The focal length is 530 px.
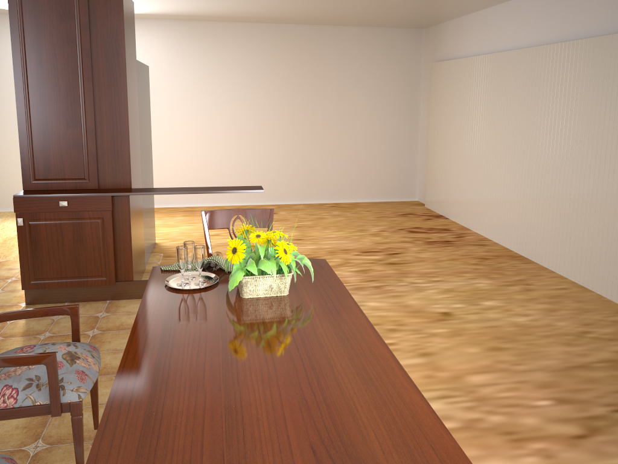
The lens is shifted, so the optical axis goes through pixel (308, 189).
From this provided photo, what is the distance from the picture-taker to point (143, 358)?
1436 mm

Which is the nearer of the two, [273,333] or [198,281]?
[273,333]

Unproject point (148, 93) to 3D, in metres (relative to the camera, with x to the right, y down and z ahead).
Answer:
(-1.53, -0.92, 5.11)

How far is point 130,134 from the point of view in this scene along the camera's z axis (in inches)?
152

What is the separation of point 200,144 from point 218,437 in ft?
20.8

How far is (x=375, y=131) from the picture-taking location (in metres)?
7.62

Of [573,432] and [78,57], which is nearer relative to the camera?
[573,432]

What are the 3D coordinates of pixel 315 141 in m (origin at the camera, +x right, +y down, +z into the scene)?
(0.10, -0.68, 7.49)

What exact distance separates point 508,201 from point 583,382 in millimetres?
2732

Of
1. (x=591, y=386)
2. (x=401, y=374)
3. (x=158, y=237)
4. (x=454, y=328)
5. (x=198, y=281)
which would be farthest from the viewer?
(x=158, y=237)

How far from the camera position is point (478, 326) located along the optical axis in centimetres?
350

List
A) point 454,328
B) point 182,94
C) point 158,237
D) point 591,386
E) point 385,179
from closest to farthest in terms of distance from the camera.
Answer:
point 591,386
point 454,328
point 158,237
point 182,94
point 385,179

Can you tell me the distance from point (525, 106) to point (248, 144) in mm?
3684

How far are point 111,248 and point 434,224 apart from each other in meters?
3.90

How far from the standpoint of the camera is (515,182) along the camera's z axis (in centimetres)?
521

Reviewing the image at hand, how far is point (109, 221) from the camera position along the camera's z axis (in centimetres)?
371

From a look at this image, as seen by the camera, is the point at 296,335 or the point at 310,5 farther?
the point at 310,5

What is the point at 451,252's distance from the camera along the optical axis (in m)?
5.19

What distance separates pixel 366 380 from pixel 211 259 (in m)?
1.01

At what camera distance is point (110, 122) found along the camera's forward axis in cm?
379

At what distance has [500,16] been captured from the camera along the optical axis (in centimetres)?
556

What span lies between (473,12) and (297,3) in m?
2.05

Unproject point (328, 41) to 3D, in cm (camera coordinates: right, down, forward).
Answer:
(27, -202, 729)
